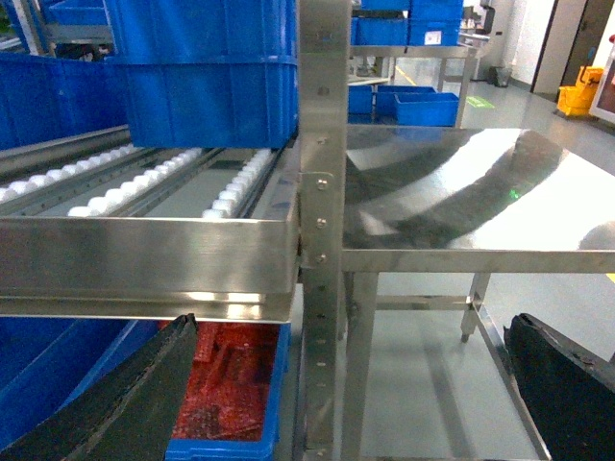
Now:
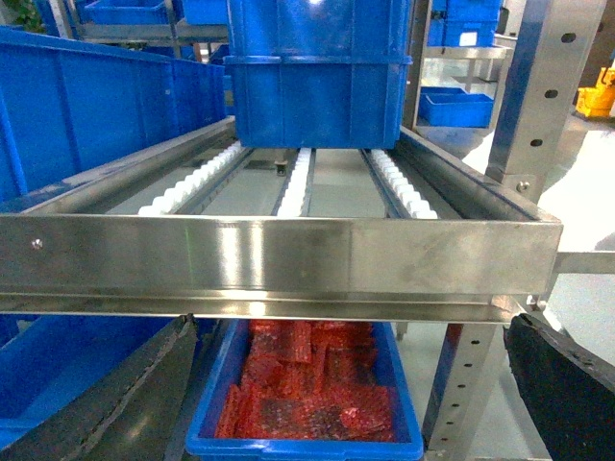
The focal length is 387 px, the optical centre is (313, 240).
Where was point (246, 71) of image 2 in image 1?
[128, 72]
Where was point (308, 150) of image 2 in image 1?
[197, 150]
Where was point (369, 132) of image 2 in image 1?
[254, 131]
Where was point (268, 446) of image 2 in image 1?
hidden
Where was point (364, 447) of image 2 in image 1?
[213, 445]
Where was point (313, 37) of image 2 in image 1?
[190, 37]
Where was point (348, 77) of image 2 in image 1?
[227, 77]
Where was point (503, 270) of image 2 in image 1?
[235, 268]
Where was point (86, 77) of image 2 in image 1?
out of view
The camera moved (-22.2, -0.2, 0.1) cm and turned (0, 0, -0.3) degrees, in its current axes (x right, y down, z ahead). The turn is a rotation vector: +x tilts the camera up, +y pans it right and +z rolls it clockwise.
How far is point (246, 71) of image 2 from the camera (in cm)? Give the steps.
Same point in image 1: (128, 72)
Lens distortion: small
Without the rotation = (128, 72) rotated by (0, 0, 0.3) degrees = (129, 71)
Parallax in x = 129 − 246 = -117 px
Pixels from centre = 129 − 313 = -184 px
Depth = (focal length × move right − pixels from centre × move ahead) / parallax = (387 × (-22.2) − (-184) × 0.1) / (-117) = (-8591.4 − (-18.4)) / (-117) = -8573 / (-117) = 73.3 cm
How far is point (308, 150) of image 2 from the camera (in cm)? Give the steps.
Same point in image 1: (197, 150)
Lens distortion: small
Without the rotation = (197, 150) rotated by (0, 0, 0.3) degrees = (197, 149)
Parallax in x = 197 − 308 = -111 px
Pixels from centre = 197 − 313 = -116 px
Depth = (focal length × move right − pixels from centre × move ahead) / parallax = (387 × (-22.2) − (-116) × 0.1) / (-111) = (-8591.4 − (-11.6)) / (-111) = -8579.8 / (-111) = 77.3 cm
